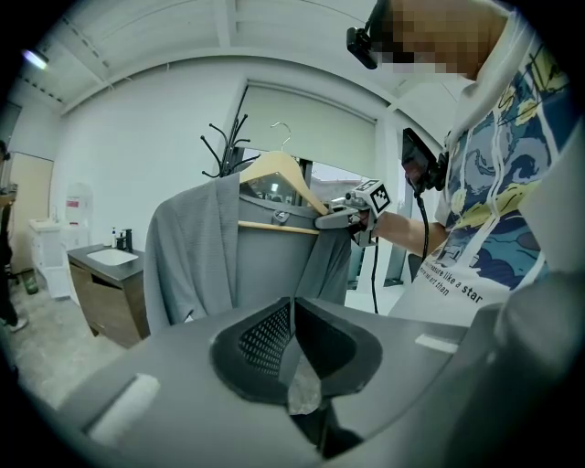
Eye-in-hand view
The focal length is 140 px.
(1) Seen from the camera, which is farther off, the garment near (266, 266) or the rack near (228, 153)?
Solution: rack
(2) Seen from the camera, which is farther off, the surface at (266, 134) or the surface at (283, 271)?
Solution: surface at (266, 134)
(3) Seen from the camera, which is farther off, the surface at (393, 260) or the surface at (367, 135)?
Solution: surface at (393, 260)
(4) Seen from the camera, which is farther off, the surface at (277, 125) or the surface at (319, 287)?
Solution: surface at (277, 125)
